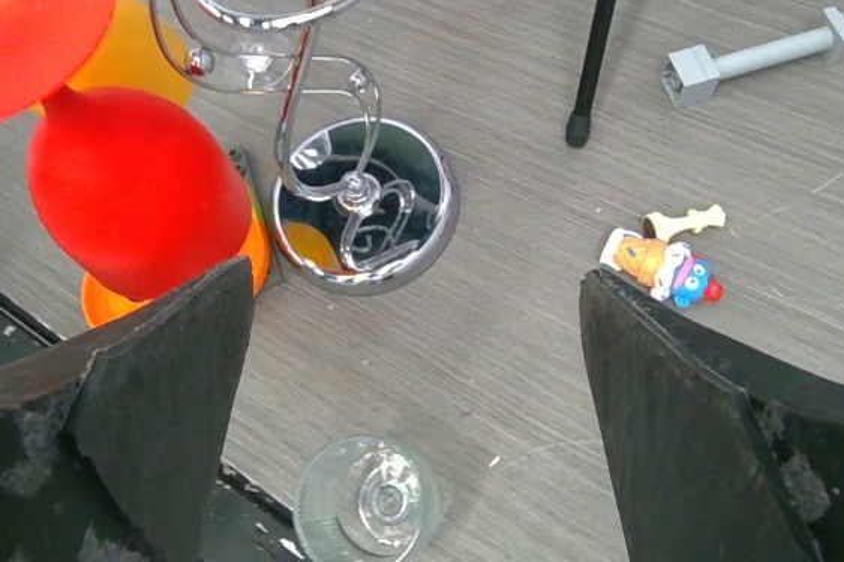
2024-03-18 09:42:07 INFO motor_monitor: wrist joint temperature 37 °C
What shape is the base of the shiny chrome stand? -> The base is round, like a disc.
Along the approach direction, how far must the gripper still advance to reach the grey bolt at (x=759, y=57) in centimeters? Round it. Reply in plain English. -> It's 32 centimeters.
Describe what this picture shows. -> Two dark gripper fingers reach over a grey wood-grain surface holding red and orange plastic items, a chrome stand, a clear glass, a small toy figure and a grey bolt-like piece.
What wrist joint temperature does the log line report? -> 37 °C
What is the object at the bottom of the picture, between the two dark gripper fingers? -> It is a clear drinking glass.
